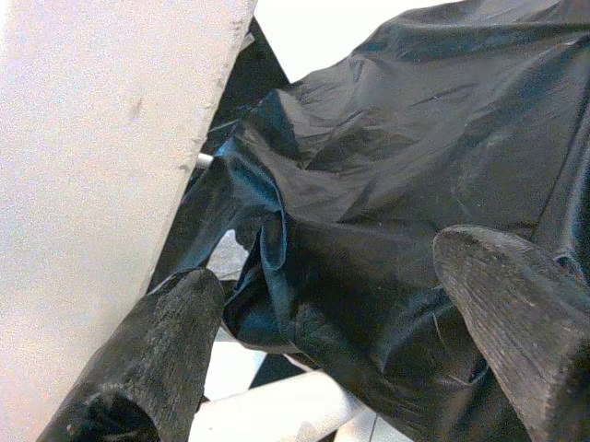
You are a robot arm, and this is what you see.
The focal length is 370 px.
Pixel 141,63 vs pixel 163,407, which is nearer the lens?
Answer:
That's pixel 163,407.
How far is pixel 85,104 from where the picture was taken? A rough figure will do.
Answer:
Its depth is about 8 centimetres.
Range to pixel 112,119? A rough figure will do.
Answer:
The depth is 9 centimetres.
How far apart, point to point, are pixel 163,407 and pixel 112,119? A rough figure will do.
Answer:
Roughly 7 centimetres.
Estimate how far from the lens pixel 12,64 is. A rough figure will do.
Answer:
Its depth is about 8 centimetres.
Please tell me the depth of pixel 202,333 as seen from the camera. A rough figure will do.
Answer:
It's roughly 8 centimetres from the lens.
